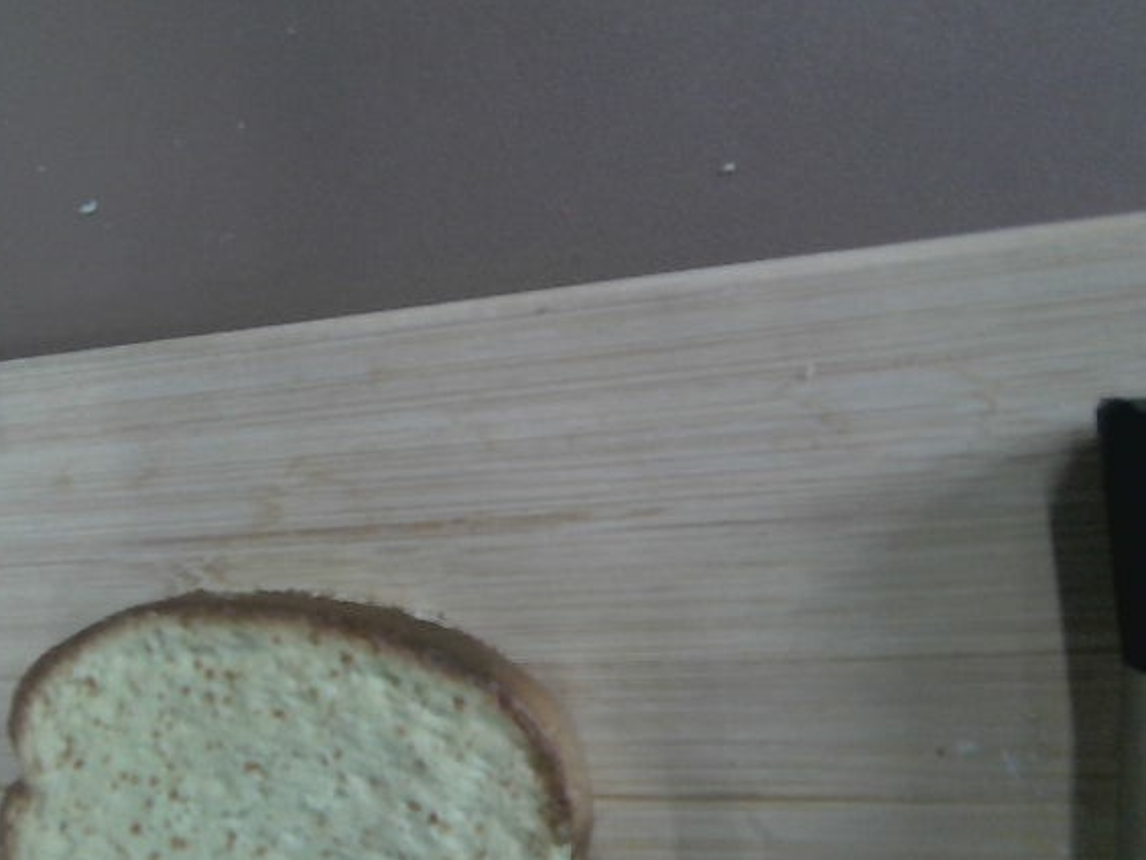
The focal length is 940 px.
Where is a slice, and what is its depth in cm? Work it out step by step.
Location: (275, 781)
Edges: (21, 766), (584, 766)
Apparent size = 584 - 21 = 563 px
Real size ≈ 10.1 cm
Distance from the camera = focal length × real size / apparent size = 940 × 10.1 / 563 = 16.9 cm
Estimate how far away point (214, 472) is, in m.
0.177
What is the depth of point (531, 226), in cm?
17.8
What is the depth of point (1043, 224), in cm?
14.5
